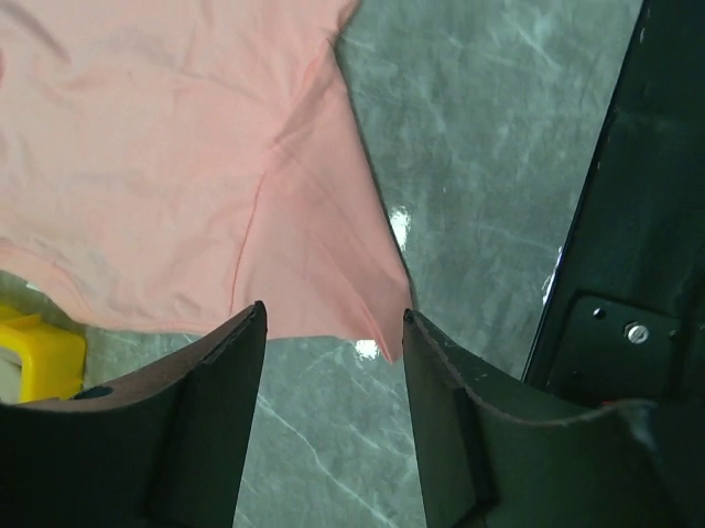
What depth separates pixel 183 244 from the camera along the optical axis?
13.75 inches

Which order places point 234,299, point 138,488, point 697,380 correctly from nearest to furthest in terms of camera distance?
point 138,488
point 697,380
point 234,299

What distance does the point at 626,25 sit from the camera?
24.4 cm

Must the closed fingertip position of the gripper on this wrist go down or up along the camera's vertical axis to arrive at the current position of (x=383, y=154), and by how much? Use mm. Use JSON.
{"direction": "up", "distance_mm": 94}

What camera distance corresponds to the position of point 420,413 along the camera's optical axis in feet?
0.380

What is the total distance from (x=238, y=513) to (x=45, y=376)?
197mm

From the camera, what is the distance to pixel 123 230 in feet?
1.202

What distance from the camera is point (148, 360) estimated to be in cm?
37.5

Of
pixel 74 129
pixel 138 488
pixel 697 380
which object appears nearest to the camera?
pixel 138 488

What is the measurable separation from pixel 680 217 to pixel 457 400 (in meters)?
0.240

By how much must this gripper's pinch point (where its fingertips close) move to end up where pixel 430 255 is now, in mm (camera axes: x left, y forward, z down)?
(-59, 142, -25)

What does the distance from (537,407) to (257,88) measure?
1.010 ft

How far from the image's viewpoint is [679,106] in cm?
23.8

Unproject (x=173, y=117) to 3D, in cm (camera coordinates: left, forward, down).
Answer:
(14.1, 34.0, -11.9)

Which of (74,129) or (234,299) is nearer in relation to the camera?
(234,299)

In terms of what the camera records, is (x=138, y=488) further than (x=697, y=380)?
No

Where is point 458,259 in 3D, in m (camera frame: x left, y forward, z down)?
(-0.071, 0.285, -0.005)

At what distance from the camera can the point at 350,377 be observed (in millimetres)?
317

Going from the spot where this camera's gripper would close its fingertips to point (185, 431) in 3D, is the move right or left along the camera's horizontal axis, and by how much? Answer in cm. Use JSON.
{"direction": "left", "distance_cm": 2.5}

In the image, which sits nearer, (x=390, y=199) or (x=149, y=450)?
(x=149, y=450)

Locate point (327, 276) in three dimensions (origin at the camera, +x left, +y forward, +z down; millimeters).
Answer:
(17, 314, 7)

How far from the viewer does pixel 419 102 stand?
0.283 m

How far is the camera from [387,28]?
0.932 feet

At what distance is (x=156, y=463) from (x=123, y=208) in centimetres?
34.7

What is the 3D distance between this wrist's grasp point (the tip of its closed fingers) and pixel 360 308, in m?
0.161

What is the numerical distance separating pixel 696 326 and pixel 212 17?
38.1 centimetres

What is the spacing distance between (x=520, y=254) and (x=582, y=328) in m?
0.057
